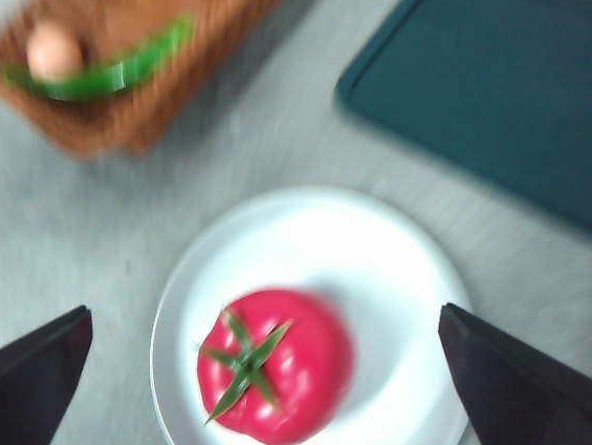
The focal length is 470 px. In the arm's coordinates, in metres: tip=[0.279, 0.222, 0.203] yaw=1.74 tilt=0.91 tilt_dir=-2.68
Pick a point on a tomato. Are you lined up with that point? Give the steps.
Tomato: pixel (276, 357)
Where the gripper would land if lowered vertically: (368, 391)
Error right in the picture ≈ -0.033 m
Error up in the picture ≈ 0.010 m
Picture right, in the arm's axes = (cos(yaw), sin(yaw)) = (cos(1.74), sin(1.74)) = (-0.168, 0.986)
Picture up, in the arm's axes = (-sin(yaw), cos(yaw)) = (-0.986, -0.168)
Move = error right · picture right + error up · picture up = -0.033 · (-0.168, 0.986) + 0.010 · (-0.986, -0.168) = (-0.004, -0.034) m
Goal = tip + move = (0.279, 0.222) + (-0.004, -0.034) = (0.275, 0.188) m
Distance to move = √((-0.004)² + (-0.034)²) = 0.034 m
Lined up (within 0.02 m)? 0.034 ≥ 0.02, so no
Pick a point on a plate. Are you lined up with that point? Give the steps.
Plate: pixel (338, 244)
Where the gripper would land if lowered vertically: (368, 391)
Error right in the picture ≈ -0.009 m
Error up in the picture ≈ 0.086 m
Picture right, in the arm's axes = (cos(yaw), sin(yaw)) = (cos(1.74), sin(1.74)) = (-0.168, 0.986)
Picture up, in the arm's axes = (-sin(yaw), cos(yaw)) = (-0.986, -0.168)
Move = error right · picture right + error up · picture up = -0.009 · (-0.168, 0.986) + 0.086 · (-0.986, -0.168) = (-0.083, -0.023) m
Goal = tip + move = (0.279, 0.222) + (-0.083, -0.023) = (0.196, 0.199) m
Distance to move = √((-0.083)² + (-0.023)²) = 0.086 m
Lined up (within 0.02 m)? 0.086 ≥ 0.02, so no
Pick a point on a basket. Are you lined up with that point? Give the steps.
Basket: pixel (115, 0)
Where the gripper would land if lowered vertically: (368, 391)
Error right in the picture ≈ -0.199 m
Error up in the picture ≈ 0.350 m
Picture right, in the arm's axes = (cos(yaw), sin(yaw)) = (cos(1.74), sin(1.74)) = (-0.168, 0.986)
Picture up, in the arm's axes = (-sin(yaw), cos(yaw)) = (-0.986, -0.168)
Move = error right · picture right + error up · picture up = -0.199 · (-0.168, 0.986) + 0.350 · (-0.986, -0.168) = (-0.312, -0.255) m
Goal = tip + move = (0.279, 0.222) + (-0.312, -0.255) = (-0.033, -0.033) m
Distance to move = √((-0.312)² + (-0.255)²) = 0.403 m
Lined up (within 0.02 m)? 0.403 ≥ 0.02, so no
